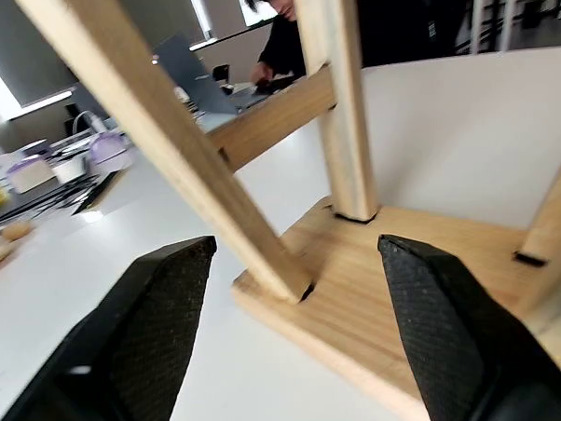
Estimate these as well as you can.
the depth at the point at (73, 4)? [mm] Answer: 96 millimetres
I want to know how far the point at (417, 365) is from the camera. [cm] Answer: 7.0 centimetres
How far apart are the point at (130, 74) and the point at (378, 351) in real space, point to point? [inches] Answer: 6.8 inches
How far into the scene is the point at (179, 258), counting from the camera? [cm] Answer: 7.6 centimetres
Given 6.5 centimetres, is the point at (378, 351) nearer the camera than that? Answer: nope
